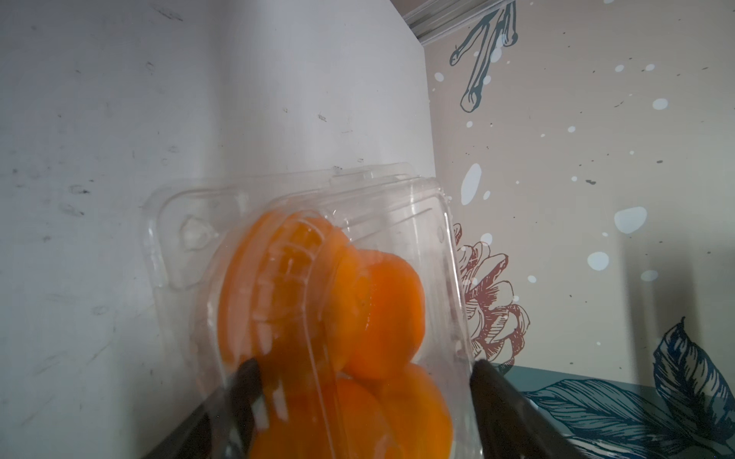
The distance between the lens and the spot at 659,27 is 0.313 m.
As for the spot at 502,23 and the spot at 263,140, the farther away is the spot at 502,23.
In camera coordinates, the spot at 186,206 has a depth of 0.127 m.
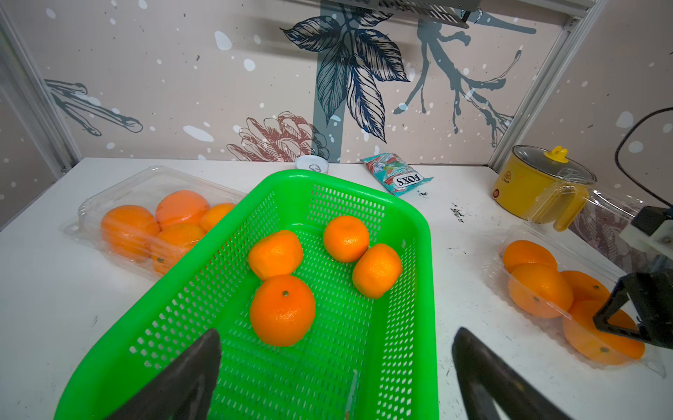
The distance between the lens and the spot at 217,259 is 0.279 m.
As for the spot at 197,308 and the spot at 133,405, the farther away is the spot at 197,308.
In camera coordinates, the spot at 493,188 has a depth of 0.688 m.
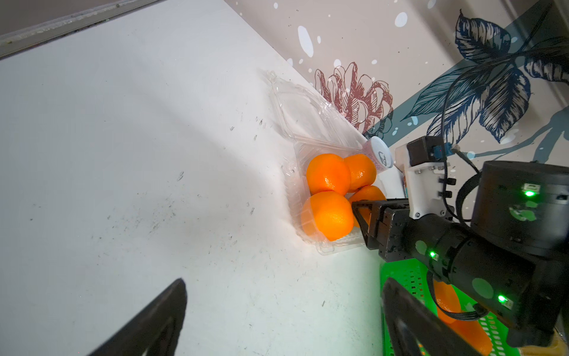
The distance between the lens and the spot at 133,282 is 0.181 m.
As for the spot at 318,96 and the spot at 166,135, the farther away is the spot at 318,96.
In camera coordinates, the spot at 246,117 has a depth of 0.337 m.
